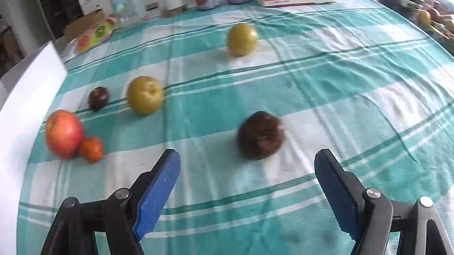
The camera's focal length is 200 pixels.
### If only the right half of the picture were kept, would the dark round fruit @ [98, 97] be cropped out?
Yes

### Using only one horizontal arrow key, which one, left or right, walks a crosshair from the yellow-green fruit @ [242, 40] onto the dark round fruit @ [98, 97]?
Left

